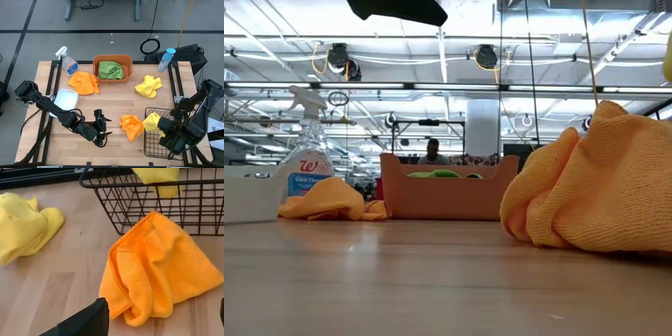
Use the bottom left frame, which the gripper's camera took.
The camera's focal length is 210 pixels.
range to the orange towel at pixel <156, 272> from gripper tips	0.15m
